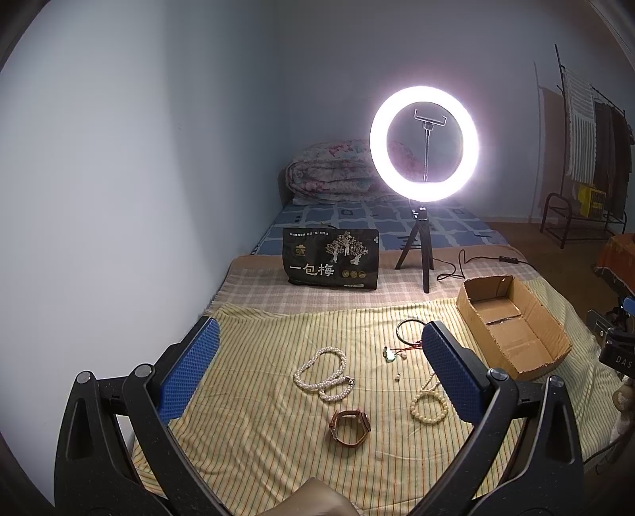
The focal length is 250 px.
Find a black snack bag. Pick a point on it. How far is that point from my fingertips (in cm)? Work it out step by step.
Where the fingertips would meet: pixel (317, 314), depth ≈ 13.1 cm
Black snack bag: pixel (318, 257), depth ≈ 59.6 cm
Ahead = object depth − fingertip depth = 59.6 − 13.1 = 46.5 cm
Right of the fingertips ≈ 0.2 cm
Down from the fingertips ≈ -1.9 cm
Straight-line distance = √(ahead² + right² + down²) = √(46.5² + 0.2² + (-1.9)²) = 46.5 cm
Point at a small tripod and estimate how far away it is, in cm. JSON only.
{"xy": [422, 224], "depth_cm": 55.0}
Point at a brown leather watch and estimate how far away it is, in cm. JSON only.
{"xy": [362, 418], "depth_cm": 28.3}
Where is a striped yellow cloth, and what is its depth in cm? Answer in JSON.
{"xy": [254, 434], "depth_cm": 27.9}
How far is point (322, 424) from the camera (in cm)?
29.4
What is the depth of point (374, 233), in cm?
55.5
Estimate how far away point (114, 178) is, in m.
0.28
